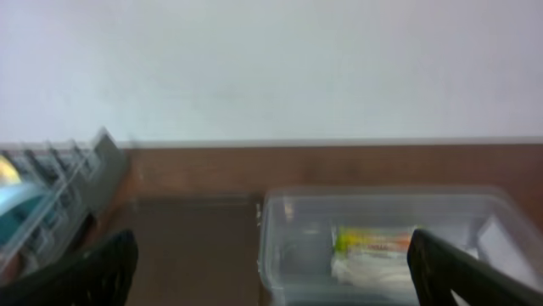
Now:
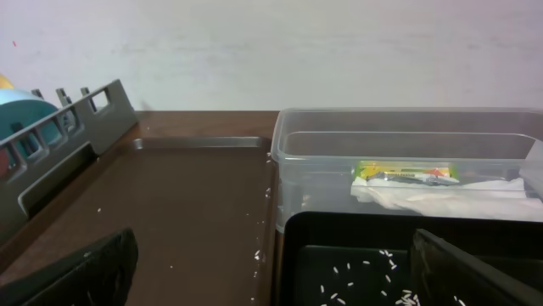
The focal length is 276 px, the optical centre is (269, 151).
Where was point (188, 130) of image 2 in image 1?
[180, 180]
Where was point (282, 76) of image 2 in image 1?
[267, 121]
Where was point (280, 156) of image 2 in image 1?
[270, 280]
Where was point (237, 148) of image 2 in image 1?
[228, 205]
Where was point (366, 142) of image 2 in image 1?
[346, 213]
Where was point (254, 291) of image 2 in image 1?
out of view
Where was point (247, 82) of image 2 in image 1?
[233, 125]
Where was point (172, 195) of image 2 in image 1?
[174, 272]
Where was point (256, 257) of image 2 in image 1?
out of view
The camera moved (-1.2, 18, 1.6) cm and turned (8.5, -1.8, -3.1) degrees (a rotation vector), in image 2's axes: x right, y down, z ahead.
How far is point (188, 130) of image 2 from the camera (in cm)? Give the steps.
Match in image 1: (180, 180)
Lens distortion: small
With the camera's turn undone = (180, 180) rotated by (-8.5, 1.8, 3.1) degrees = (185, 217)
Shift in y = 217 - 130 = 87 px
Pixels from centre = 217 - 151 = 66 px
Depth = (focal length * move down - pixels from centre * move ahead) / shift = (276 * 18 - 66 * 1.6) / 87 = (4968 - 105.6) / 87 = 4862.4 / 87 = 55.9 cm
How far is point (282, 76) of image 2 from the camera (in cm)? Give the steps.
Match in image 1: (267, 121)
Lens distortion: small
With the camera's turn undone = (267, 121) rotated by (-8.5, 1.8, 3.1) degrees = (276, 162)
Shift in y = 162 - 76 = 86 px
Pixels from centre = 162 - 151 = 11 px
Depth = (focal length * move down - pixels from centre * move ahead) / shift = (276 * 18 - 11 * 1.6) / 86 = (4968 - 17.6) / 86 = 4950.4 / 86 = 57.6 cm
